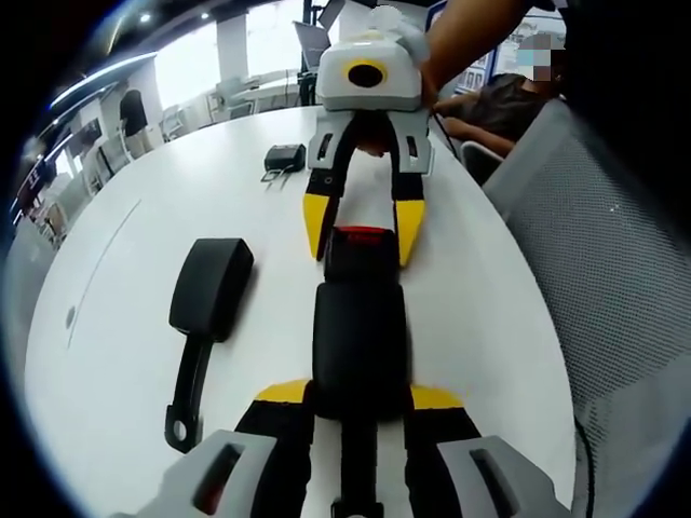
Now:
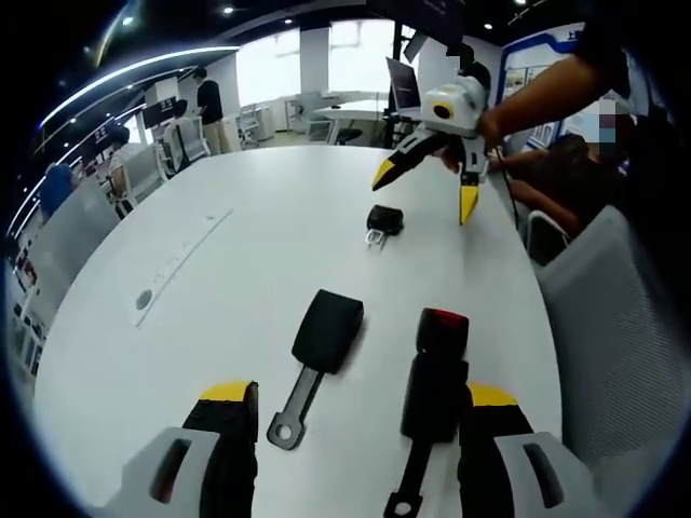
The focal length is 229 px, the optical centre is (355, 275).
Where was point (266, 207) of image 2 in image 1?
[169, 185]
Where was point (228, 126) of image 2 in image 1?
[151, 134]
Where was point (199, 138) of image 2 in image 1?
[123, 153]
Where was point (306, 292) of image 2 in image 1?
hidden
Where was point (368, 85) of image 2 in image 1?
[288, 64]
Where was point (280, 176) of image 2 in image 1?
[187, 155]
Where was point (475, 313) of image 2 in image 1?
hidden
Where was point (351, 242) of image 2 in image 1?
[249, 189]
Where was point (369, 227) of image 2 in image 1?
[268, 168]
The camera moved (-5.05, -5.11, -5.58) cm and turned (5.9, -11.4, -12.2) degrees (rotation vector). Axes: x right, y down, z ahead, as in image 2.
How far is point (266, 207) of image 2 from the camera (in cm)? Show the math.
Same point in image 1: (169, 185)
Lens distortion: too large to triangulate
Depth by eye ≈ 40.2 cm
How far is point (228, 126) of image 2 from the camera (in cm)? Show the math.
Same point in image 1: (151, 134)
Lens distortion: too large to triangulate
Depth by eye ≈ 246.0 cm
